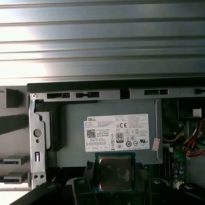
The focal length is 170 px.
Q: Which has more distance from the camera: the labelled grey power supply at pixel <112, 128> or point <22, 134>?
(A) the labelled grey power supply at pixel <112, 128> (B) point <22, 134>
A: (B) point <22, 134>
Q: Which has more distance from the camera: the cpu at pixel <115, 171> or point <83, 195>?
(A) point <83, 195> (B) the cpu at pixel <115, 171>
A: (B) the cpu at pixel <115, 171>
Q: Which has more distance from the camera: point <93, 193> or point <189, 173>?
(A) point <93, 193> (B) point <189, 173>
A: (B) point <189, 173>
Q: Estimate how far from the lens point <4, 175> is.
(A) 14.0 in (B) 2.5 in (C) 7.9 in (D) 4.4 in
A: (A) 14.0 in
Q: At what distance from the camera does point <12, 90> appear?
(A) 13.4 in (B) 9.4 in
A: (A) 13.4 in
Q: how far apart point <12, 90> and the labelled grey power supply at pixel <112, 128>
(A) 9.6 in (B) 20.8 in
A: (A) 9.6 in
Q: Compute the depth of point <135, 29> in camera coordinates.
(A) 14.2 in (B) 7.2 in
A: (A) 14.2 in
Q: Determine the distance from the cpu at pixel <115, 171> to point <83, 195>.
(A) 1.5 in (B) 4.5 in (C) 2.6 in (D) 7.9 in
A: (C) 2.6 in
